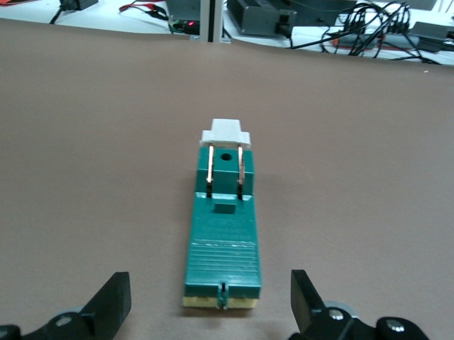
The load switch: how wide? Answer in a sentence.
The true width of the load switch is 4.1 centimetres.
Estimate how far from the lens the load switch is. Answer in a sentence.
Relative to the camera, the load switch sits at a depth of 16.4 centimetres.
